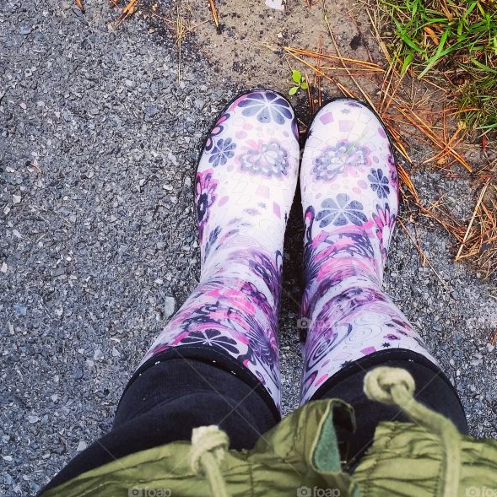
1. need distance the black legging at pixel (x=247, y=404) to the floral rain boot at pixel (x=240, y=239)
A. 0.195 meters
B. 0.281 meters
A
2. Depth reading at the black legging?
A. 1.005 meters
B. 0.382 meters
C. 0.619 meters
C
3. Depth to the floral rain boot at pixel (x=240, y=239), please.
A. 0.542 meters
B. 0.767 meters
B
